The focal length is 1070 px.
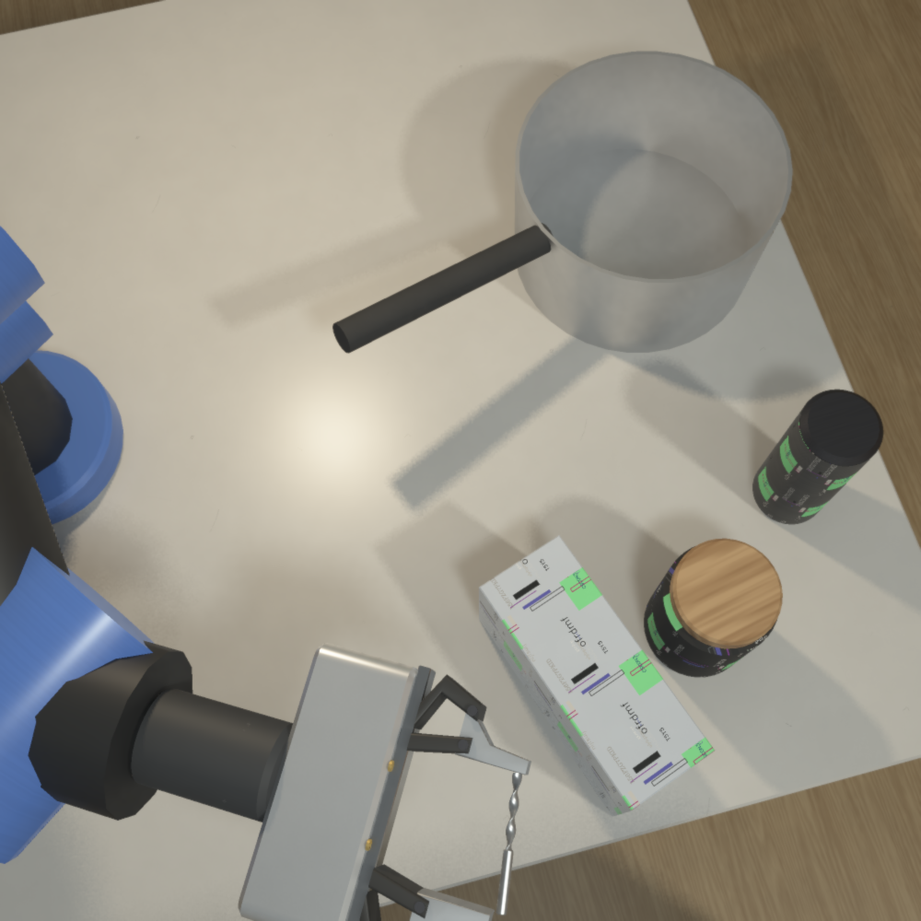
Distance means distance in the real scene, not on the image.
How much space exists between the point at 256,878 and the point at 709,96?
0.653m

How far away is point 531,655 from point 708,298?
0.976ft

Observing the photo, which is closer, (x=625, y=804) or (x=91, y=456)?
(x=625, y=804)

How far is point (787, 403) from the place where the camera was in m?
0.828

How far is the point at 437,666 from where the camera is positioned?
0.762 meters

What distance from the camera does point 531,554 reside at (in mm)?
689

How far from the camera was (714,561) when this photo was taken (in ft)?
2.196

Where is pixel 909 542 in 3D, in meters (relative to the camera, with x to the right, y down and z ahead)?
(0.332, 0.061, 0.788)

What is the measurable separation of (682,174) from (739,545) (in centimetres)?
37.2

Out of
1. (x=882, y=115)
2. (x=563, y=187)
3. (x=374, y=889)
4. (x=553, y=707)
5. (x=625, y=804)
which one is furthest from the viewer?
(x=882, y=115)

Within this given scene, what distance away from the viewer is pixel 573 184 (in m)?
0.897

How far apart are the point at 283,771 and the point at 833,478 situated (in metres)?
0.411

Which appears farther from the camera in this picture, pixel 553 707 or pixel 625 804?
pixel 553 707

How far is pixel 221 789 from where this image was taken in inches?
18.36

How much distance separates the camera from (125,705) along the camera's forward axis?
1.519 feet

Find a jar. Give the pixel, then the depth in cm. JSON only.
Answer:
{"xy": [713, 607], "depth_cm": 65.9}

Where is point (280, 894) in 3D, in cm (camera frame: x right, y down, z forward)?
(-7.7, 18.6, 45.6)

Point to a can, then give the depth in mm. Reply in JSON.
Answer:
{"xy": [817, 456], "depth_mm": 675}

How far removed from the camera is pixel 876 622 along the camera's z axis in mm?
768
